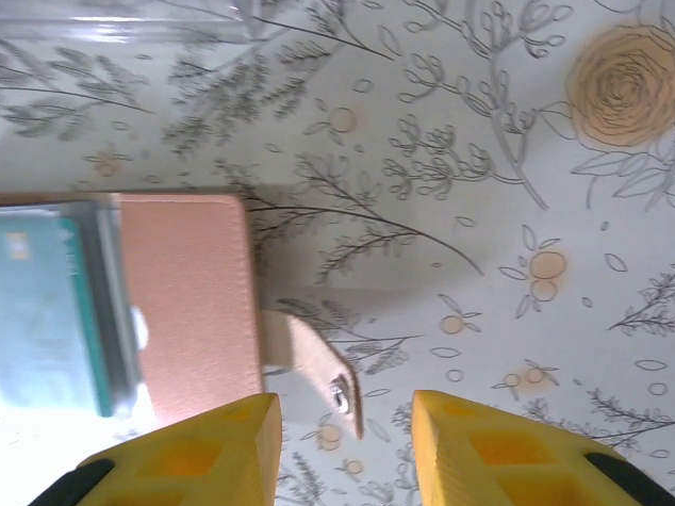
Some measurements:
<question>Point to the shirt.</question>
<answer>This photo doesn't show any shirt.</answer>
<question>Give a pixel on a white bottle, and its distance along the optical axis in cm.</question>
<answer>I'd need a view that shows the white bottle, and this one doesn't.</answer>
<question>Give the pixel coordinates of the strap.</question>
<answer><318, 365></answer>
